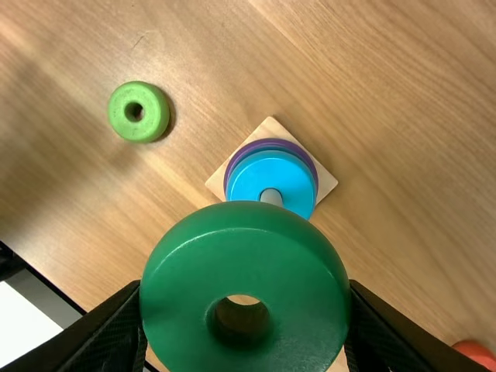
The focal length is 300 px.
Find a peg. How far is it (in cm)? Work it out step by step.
Position in the image: (271, 196)
Edges: (261, 193), (282, 199)
Size in pixels = √((282 - 261)² + (199 - 193)²) = 22 px
Real size ≈ 1.5 cm
Distance = focal length · real size / size in pixels = 300 · 1.5 / 22 = 20.5 cm
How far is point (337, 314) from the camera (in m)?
0.08
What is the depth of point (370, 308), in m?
0.07
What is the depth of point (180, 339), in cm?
8.6
